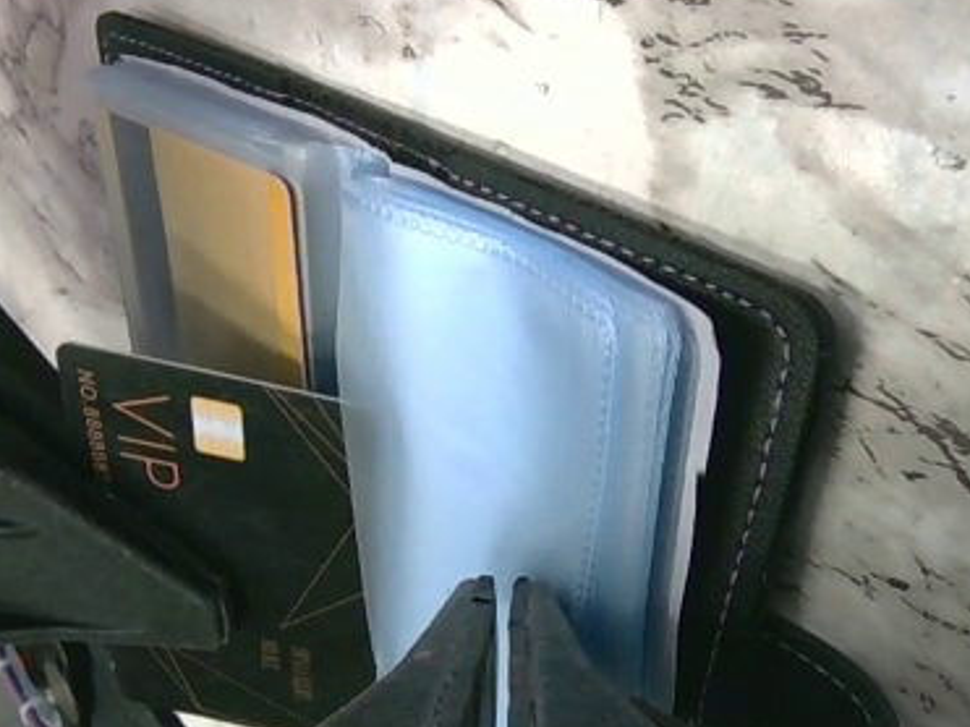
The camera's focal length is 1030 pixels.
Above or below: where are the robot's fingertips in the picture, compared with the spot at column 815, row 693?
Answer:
Above
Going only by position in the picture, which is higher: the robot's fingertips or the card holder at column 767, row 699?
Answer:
The robot's fingertips
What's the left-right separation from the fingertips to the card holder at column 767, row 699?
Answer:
1.3 inches right
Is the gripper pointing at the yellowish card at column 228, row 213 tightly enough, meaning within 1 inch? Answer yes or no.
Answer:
No
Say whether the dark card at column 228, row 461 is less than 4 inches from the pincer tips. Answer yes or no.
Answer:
Yes
